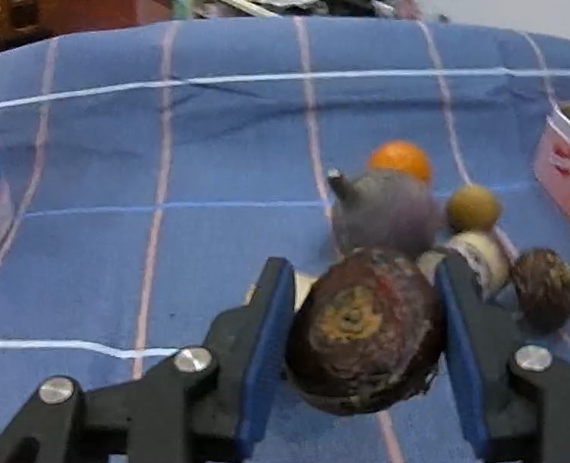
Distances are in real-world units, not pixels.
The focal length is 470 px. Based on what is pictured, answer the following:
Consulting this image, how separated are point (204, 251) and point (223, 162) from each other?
0.069 metres

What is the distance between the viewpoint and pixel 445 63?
292 mm

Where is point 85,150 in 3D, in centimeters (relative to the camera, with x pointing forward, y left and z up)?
(27.9, 12.9, 4.6)

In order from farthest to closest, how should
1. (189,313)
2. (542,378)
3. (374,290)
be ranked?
(189,313) > (374,290) > (542,378)

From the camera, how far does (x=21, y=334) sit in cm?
18.3

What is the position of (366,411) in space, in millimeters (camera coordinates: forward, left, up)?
(98, -17, -41)

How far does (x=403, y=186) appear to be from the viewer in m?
0.196

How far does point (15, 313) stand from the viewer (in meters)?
0.191

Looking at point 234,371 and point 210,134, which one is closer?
point 234,371

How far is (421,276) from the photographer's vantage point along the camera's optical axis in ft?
0.356

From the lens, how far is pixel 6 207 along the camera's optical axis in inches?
9.24

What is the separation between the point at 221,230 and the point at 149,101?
0.354 feet

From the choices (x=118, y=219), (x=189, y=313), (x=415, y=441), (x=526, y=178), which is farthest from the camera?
(x=526, y=178)

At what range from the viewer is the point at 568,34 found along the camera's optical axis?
1051mm

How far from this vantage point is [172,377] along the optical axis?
7.8 centimetres

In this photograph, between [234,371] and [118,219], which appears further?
[118,219]

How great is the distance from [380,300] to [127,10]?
372.0 cm

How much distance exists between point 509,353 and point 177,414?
5.9cm

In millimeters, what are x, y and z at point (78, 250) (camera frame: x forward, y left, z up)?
(224, 106, -13)

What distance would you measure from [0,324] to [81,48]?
0.645 ft

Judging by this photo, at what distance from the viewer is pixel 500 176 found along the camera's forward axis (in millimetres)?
273

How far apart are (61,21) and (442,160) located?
11.853 ft

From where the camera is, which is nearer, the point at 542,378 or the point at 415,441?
the point at 542,378
